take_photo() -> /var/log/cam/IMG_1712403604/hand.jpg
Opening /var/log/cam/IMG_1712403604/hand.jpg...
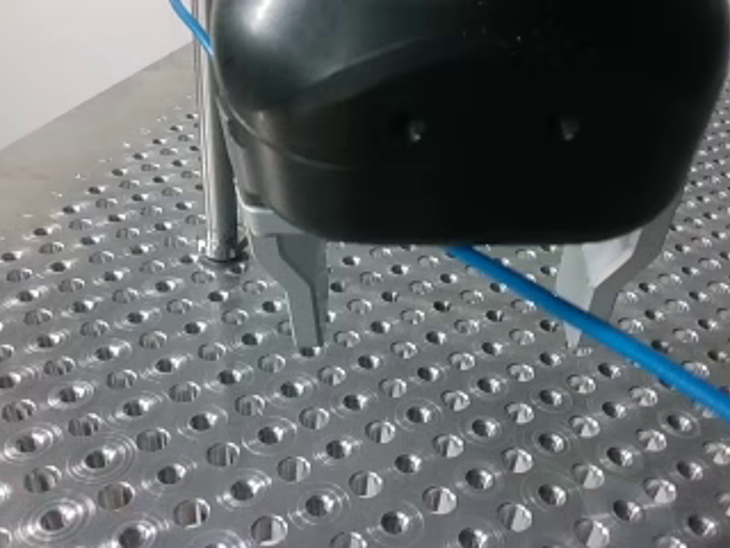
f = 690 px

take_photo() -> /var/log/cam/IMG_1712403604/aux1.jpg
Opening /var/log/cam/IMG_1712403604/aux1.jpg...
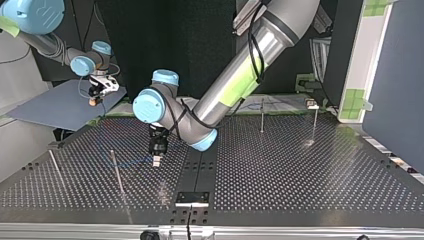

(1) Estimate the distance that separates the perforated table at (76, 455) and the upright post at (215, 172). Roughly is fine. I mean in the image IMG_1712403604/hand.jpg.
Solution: 111 mm
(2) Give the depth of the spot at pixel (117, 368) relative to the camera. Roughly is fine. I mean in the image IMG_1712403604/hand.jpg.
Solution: 217 mm
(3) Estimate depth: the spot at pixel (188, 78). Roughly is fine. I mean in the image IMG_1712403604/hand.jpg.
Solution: 451 mm
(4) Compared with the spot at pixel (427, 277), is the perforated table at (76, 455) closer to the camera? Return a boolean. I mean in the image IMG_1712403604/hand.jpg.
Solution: True
